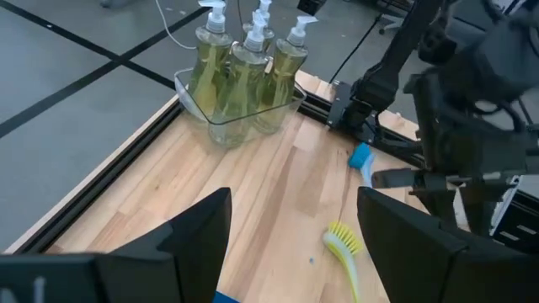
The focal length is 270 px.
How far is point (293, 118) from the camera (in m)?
0.68
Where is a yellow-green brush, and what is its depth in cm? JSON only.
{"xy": [339, 239], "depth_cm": 46.3}
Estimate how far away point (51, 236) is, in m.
0.37
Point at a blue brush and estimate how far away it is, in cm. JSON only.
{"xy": [362, 158], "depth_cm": 61.5}
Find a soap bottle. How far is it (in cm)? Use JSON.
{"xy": [290, 50], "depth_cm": 48.2}
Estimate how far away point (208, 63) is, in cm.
46.4
